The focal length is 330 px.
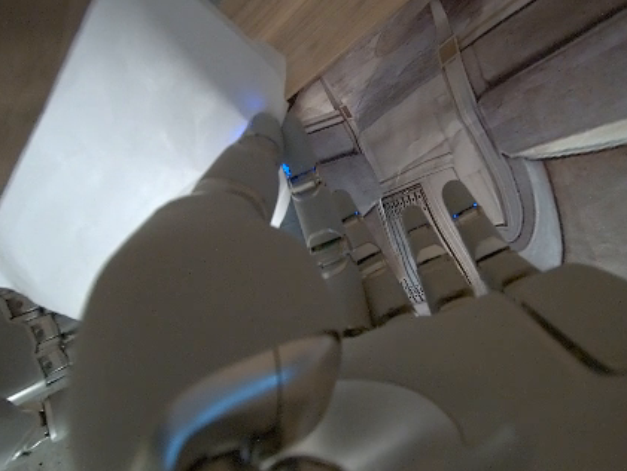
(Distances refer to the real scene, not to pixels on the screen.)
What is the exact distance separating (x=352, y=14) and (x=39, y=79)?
0.290 meters

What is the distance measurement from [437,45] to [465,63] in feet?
0.156

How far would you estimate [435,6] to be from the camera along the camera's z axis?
0.387 m

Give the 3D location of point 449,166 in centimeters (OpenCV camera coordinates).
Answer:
(18.2, -8.5, 42.9)

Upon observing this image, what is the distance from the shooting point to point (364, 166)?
551 mm

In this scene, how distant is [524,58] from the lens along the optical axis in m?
0.325

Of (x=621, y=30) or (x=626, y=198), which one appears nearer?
(x=621, y=30)

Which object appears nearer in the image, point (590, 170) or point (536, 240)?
point (590, 170)

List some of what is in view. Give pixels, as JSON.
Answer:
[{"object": "label", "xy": [127, 137]}]

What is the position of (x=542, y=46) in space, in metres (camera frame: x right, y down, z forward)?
(0.229, -0.173, 0.311)

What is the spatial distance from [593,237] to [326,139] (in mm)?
398

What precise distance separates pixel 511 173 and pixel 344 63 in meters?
0.277

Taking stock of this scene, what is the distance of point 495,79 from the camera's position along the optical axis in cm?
35.0

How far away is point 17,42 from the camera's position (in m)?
0.208

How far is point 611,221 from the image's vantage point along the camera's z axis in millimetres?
341

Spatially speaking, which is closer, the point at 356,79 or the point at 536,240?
the point at 536,240

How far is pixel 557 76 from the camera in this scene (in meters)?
0.311

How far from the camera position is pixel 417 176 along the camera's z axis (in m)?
0.471
